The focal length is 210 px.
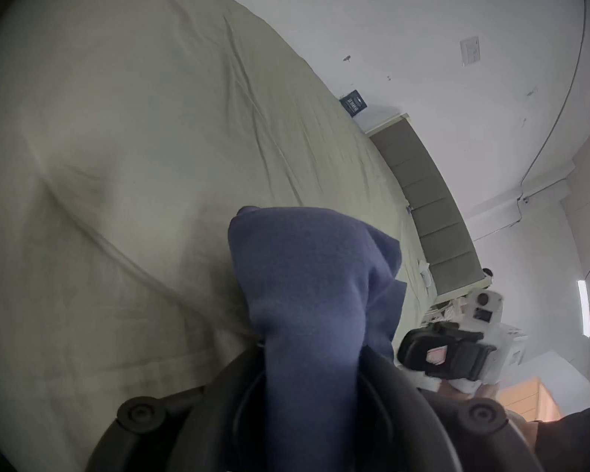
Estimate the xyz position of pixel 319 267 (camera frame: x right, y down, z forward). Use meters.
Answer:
(0.009, 0.012, 0.081)

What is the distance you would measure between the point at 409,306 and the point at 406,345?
39.1 centimetres

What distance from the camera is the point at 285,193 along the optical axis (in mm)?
206

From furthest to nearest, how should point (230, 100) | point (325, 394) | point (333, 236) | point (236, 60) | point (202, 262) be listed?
point (236, 60) > point (230, 100) > point (202, 262) > point (333, 236) > point (325, 394)

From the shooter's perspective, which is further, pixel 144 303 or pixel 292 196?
pixel 292 196

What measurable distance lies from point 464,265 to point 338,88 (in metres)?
1.19

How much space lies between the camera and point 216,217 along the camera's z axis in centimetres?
13.2

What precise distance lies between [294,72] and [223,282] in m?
0.56

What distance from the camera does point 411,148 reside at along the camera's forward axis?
3.639 feet

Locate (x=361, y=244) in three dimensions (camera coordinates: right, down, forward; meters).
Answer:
(0.029, 0.004, 0.090)

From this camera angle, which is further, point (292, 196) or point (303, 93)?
point (303, 93)

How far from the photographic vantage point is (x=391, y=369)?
0.06 metres

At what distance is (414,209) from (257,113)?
110.0cm

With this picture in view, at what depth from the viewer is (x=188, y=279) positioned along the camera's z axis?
103 mm

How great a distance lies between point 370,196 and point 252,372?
0.52 metres

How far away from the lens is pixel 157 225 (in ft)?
0.32

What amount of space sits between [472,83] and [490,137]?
2.624 feet

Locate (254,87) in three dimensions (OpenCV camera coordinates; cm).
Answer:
(-5.8, -19.6, 23.6)

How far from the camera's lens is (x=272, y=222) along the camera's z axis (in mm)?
91

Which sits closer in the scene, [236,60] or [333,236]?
[333,236]

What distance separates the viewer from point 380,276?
0.10m

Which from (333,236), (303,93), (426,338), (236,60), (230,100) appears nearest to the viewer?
(333,236)

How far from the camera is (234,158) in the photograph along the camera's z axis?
0.535 feet
